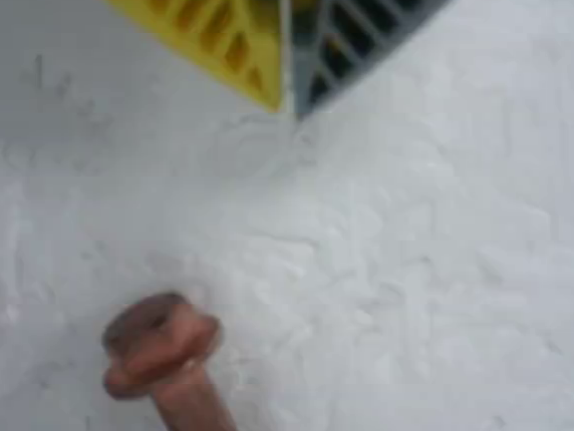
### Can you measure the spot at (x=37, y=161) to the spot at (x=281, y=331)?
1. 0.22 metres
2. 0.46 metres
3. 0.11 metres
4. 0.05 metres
3

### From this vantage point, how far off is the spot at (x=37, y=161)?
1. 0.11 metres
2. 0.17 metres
2

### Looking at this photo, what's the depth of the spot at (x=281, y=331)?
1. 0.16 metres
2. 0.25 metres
1

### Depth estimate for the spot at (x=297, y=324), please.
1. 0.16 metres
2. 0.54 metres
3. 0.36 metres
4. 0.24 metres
1

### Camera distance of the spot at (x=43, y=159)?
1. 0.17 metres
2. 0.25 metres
1

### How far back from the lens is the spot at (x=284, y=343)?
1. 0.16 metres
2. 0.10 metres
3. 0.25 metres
1

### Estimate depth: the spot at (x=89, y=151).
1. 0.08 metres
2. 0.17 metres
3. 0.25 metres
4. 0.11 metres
2

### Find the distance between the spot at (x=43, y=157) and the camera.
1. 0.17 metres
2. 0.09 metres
1

